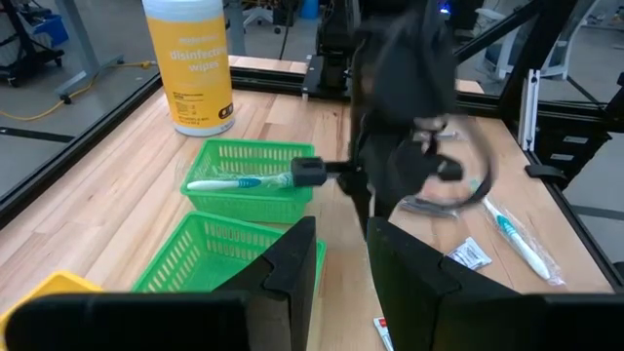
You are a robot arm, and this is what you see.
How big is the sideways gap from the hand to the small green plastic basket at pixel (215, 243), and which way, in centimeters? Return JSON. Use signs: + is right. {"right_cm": -12.1}
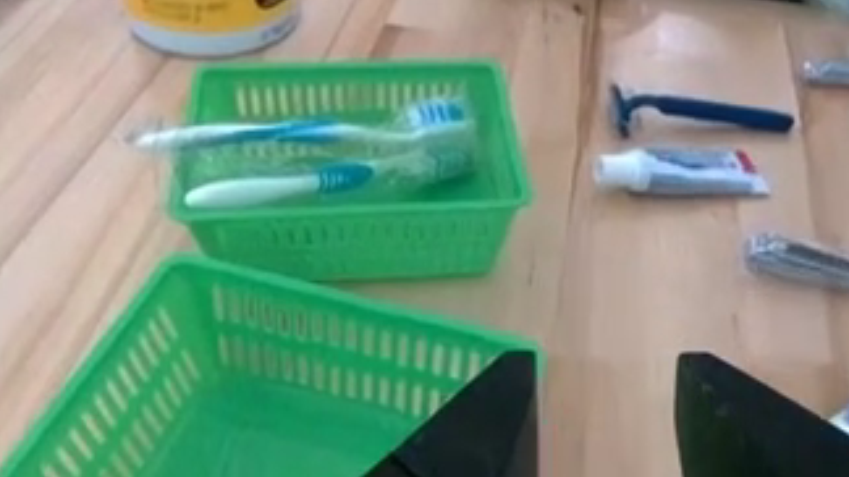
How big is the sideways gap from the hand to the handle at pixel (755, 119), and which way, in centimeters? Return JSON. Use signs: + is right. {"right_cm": 12.3}
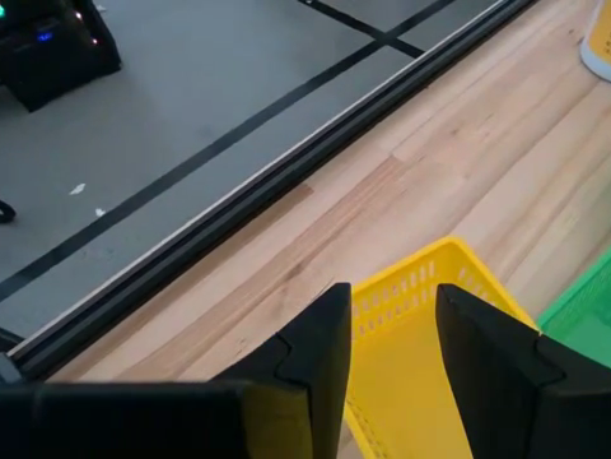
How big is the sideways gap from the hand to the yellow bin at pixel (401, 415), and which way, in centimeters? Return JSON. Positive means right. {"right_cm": 1.6}
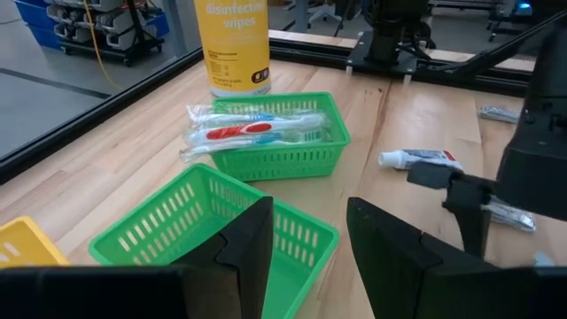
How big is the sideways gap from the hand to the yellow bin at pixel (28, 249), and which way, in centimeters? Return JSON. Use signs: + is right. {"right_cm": -21.9}
